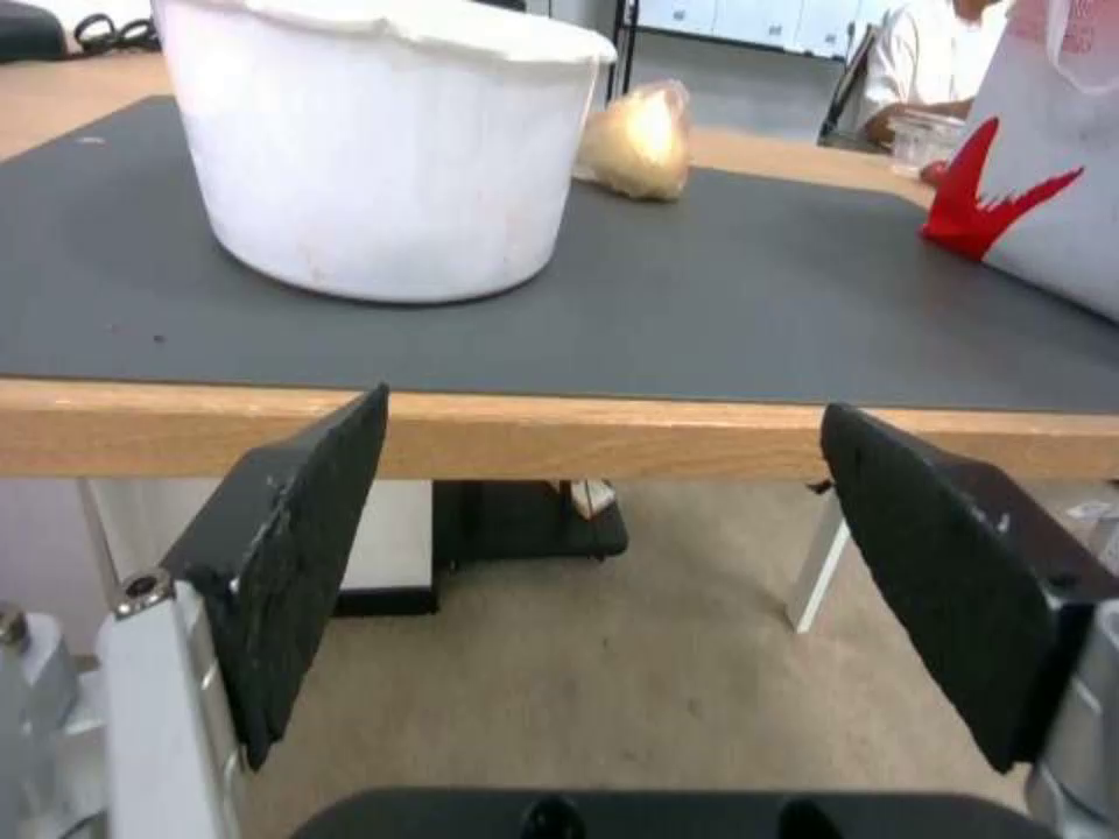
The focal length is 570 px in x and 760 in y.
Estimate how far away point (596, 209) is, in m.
0.444
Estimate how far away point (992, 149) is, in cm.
45.6
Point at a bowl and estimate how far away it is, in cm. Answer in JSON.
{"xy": [373, 152], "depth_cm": 23.5}
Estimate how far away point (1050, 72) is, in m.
0.402
